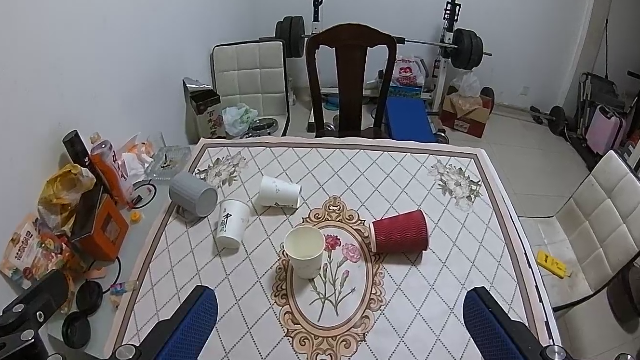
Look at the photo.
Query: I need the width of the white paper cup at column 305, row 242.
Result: 2.7 inches.
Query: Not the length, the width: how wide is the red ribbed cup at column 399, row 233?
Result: 2.9 inches.
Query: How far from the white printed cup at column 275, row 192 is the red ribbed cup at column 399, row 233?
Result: 11.1 inches.
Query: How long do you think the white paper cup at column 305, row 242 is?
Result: 3.9 inches.
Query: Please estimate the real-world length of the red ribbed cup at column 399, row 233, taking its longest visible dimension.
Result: 4.5 inches.
